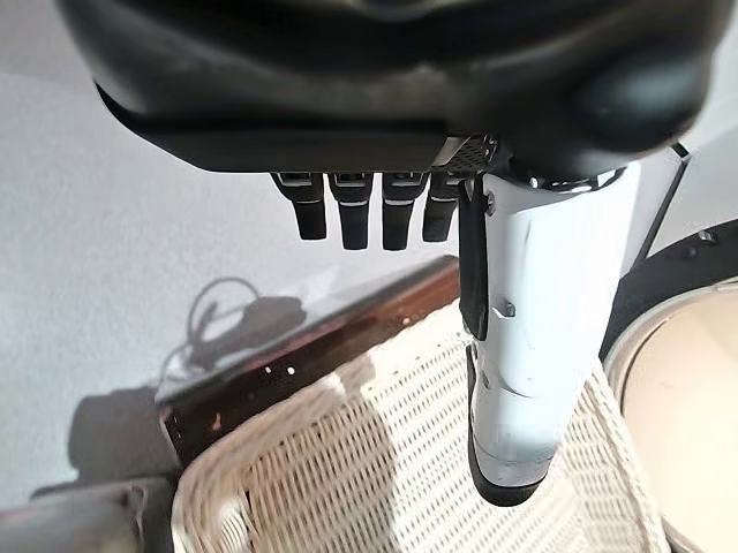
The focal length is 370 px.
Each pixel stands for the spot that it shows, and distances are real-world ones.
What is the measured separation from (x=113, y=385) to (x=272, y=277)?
10.84 inches

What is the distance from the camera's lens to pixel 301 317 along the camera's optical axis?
0.66 m

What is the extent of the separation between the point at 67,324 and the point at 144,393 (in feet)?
0.48

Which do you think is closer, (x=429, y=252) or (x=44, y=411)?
(x=44, y=411)

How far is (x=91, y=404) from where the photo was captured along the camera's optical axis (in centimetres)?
50.9

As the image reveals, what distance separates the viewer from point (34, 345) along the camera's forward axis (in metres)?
0.51

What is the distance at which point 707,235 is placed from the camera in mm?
415

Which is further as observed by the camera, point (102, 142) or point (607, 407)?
point (102, 142)

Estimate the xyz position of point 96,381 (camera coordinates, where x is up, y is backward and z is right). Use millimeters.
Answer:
(-153, -518, -392)

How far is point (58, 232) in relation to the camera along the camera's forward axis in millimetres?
559

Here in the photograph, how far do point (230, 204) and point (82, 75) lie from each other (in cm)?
33.9

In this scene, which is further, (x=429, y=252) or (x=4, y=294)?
(x=429, y=252)

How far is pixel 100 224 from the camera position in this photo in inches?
22.98

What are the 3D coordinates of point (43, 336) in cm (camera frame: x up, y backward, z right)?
(-9.0, -51.3, -46.3)

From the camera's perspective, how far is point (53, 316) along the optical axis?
1.718ft

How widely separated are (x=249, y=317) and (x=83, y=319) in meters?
0.23

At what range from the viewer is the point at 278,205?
2.333 feet

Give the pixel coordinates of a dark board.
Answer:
(300,357)
